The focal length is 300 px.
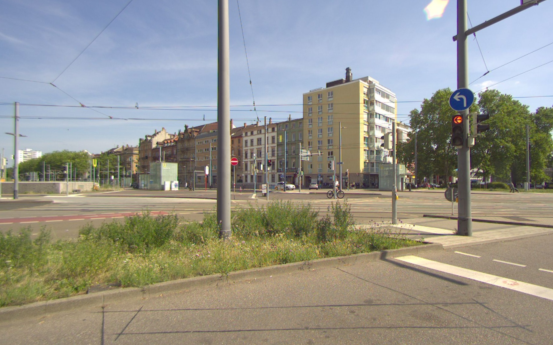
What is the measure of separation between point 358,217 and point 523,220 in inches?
214

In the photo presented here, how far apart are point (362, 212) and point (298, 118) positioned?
65094 mm

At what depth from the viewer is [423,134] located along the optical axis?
6168 cm

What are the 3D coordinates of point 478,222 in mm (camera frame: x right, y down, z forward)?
(6872, 1640, 10149)

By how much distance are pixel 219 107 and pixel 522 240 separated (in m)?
7.78

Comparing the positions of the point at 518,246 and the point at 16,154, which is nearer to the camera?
the point at 518,246

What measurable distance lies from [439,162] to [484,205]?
6024 cm

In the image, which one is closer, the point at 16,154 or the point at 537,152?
the point at 16,154

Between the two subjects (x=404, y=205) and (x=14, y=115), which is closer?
(x=404, y=205)

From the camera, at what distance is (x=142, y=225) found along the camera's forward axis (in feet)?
20.1

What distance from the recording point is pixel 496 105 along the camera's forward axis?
194ft

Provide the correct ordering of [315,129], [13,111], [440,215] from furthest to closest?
[315,129] > [13,111] > [440,215]

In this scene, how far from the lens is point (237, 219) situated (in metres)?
7.20

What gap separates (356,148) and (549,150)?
3840 centimetres

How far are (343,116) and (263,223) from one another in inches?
2489

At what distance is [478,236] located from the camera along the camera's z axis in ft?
24.8

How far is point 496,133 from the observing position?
58.2m

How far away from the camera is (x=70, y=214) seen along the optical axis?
1266cm

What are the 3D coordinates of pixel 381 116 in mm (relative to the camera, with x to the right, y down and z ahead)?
(24738, -12689, 70744)

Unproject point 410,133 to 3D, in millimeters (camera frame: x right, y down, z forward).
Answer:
(28659, -8113, 63919)

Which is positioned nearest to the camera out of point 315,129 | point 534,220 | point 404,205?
point 534,220

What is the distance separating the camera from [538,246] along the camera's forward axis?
653 centimetres

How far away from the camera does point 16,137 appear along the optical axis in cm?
2339
